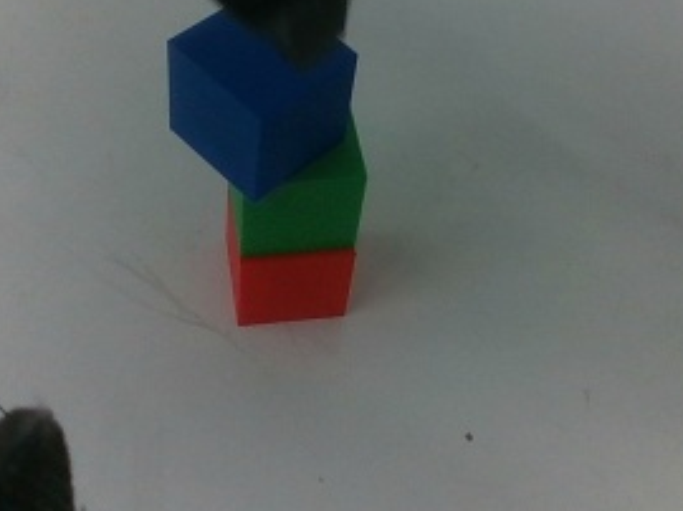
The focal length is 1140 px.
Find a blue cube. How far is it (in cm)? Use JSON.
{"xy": [259, 107], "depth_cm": 41.0}
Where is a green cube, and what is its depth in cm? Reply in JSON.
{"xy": [302, 218], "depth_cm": 47.0}
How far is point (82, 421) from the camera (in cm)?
47.6
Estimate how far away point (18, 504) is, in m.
0.101
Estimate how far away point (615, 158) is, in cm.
61.0
